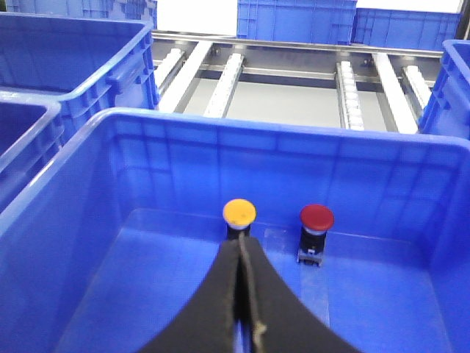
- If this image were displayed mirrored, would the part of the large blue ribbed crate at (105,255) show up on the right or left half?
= right
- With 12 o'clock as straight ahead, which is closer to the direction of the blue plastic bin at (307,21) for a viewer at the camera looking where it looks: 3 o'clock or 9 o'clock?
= 3 o'clock
